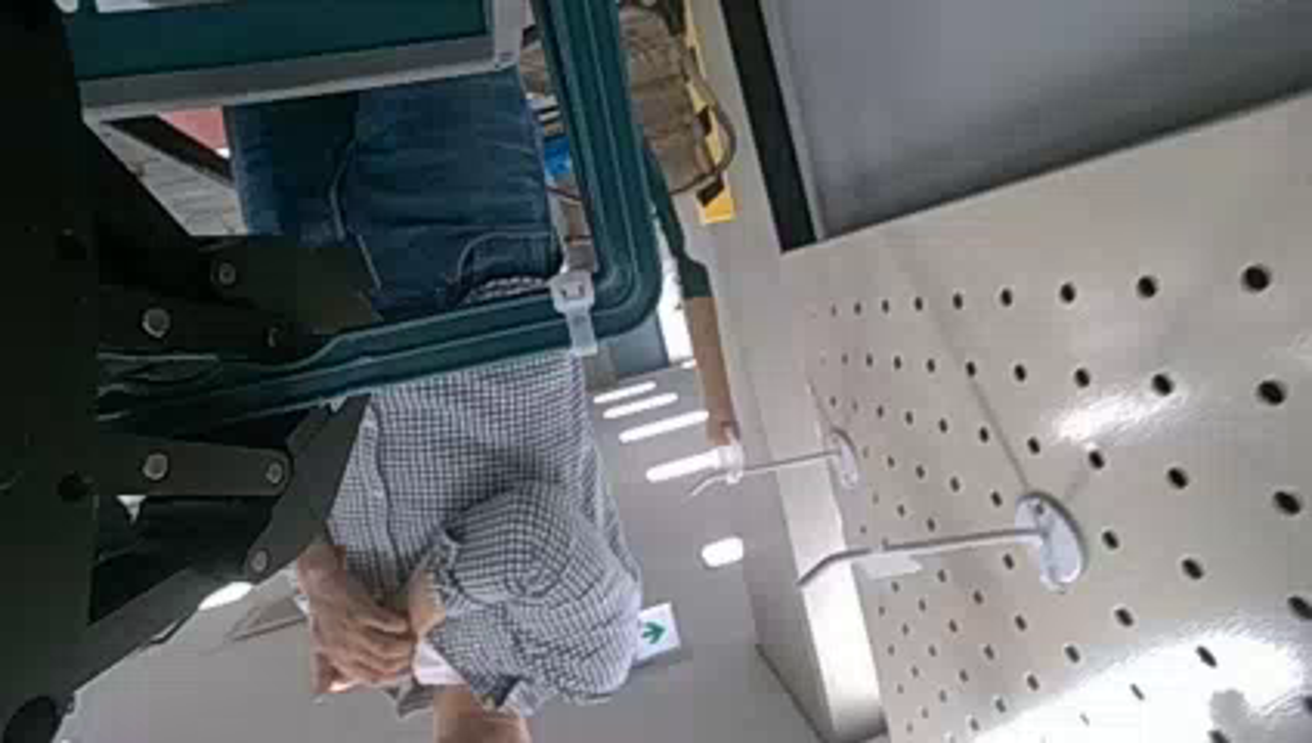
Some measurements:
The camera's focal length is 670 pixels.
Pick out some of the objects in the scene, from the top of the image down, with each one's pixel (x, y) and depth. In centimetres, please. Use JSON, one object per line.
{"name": "white pegboard", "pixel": [1124, 338], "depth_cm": 20.3}
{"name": "white metal hook", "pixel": [734, 469], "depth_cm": 40.7}
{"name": "white metal hook", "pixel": [1044, 527], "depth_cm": 25.6}
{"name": "ceiling light", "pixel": [722, 552], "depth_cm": 354.1}
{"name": "green exit sign", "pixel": [657, 626], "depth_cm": 335.0}

